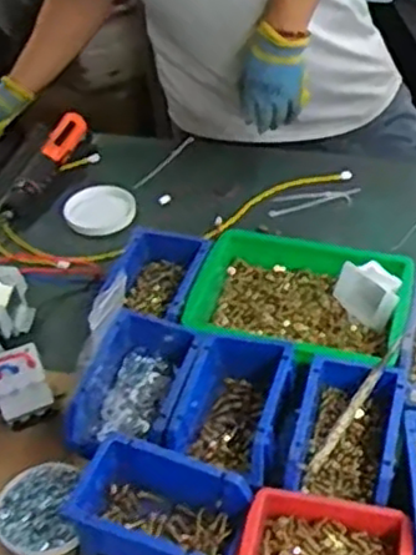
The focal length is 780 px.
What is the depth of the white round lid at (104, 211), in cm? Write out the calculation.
Opposite edges: (62, 211), (137, 211)
Physical size ≈ 11.0 cm
Apparent size = 137 − 62 = 75 px
Depth = focal length × physical size ÷ apparent size = 780 × 11.0 ÷ 75 = 114.4 cm
